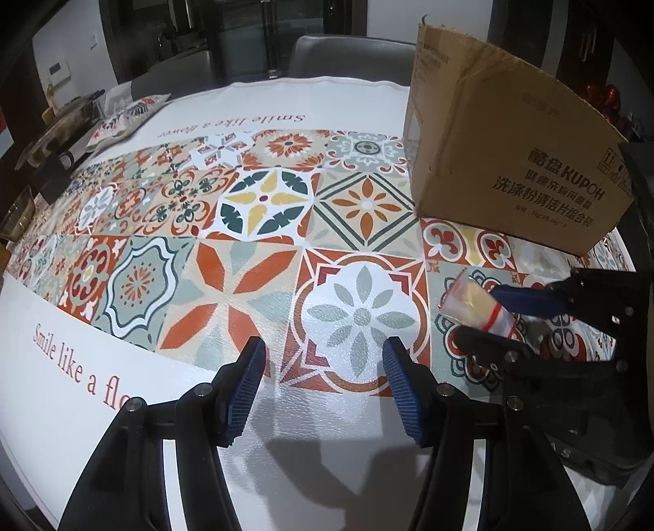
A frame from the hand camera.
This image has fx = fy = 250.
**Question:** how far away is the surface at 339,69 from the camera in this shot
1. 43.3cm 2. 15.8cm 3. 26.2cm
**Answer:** 1. 43.3cm

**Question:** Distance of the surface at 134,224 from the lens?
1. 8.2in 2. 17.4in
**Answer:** 1. 8.2in

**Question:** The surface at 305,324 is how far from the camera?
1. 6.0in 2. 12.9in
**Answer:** 1. 6.0in

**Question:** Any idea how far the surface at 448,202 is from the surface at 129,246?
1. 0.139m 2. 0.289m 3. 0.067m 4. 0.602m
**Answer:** 2. 0.289m

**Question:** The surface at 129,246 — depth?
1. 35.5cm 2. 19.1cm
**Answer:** 2. 19.1cm

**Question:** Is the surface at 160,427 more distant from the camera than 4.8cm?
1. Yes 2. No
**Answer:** 1. Yes

